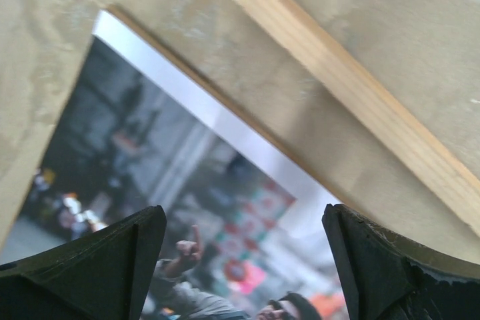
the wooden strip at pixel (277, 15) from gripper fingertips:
108mm
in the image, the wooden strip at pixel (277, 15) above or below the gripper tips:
above
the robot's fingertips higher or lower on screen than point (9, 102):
lower
